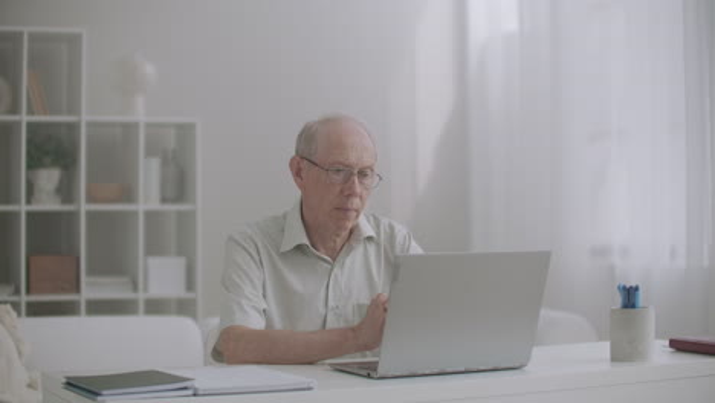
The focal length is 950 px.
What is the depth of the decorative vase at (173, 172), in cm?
419.9
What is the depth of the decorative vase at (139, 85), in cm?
418.0
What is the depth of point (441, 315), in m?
1.642
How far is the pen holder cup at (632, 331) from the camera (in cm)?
184.0
